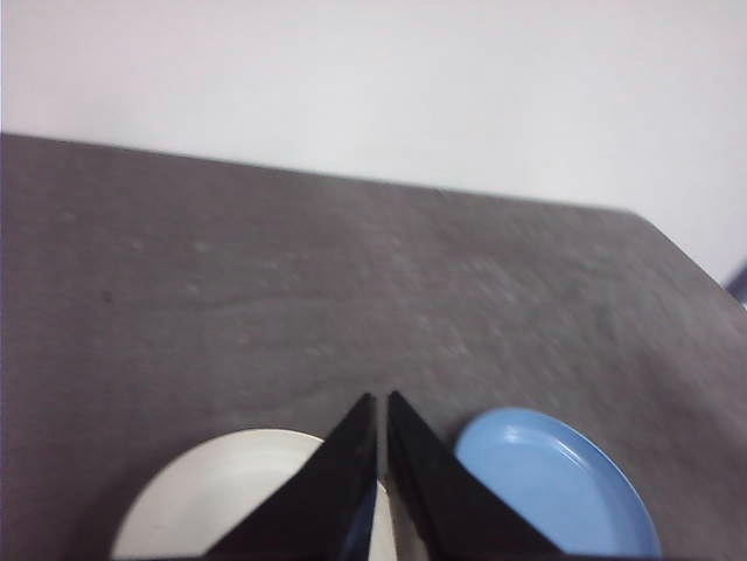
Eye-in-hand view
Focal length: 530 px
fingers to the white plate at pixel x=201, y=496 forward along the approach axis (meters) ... 0.207
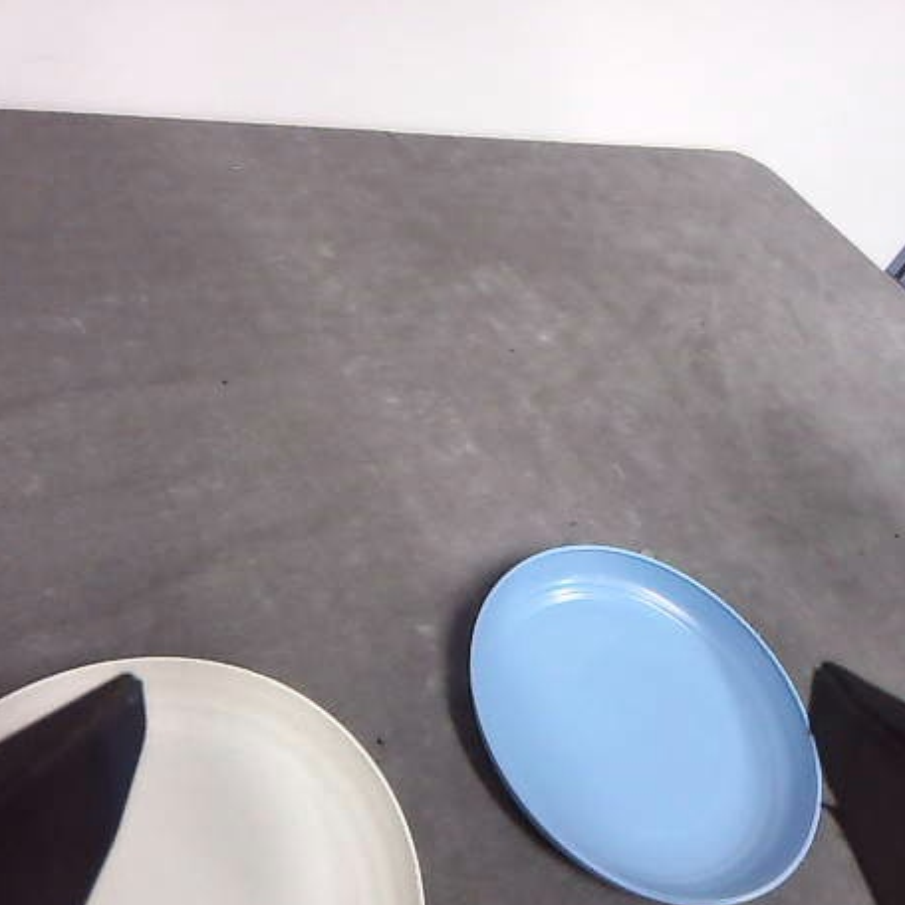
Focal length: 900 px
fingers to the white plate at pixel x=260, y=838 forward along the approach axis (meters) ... 0.193
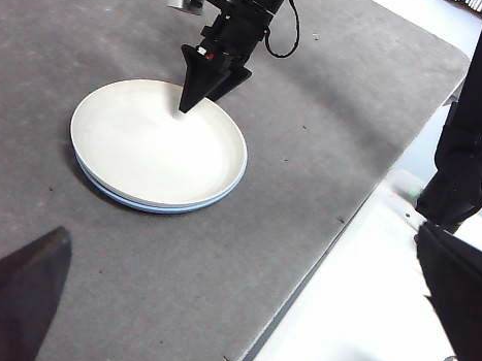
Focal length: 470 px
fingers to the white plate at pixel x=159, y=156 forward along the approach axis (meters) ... 0.394
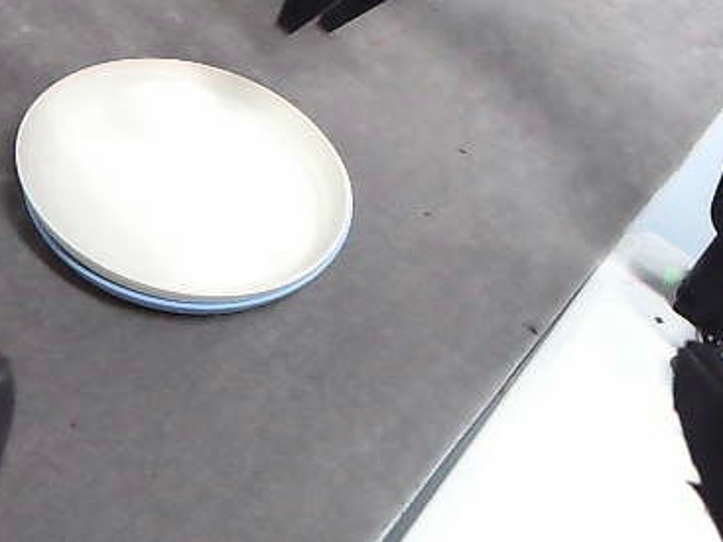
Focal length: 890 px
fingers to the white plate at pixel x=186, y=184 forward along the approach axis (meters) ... 0.412
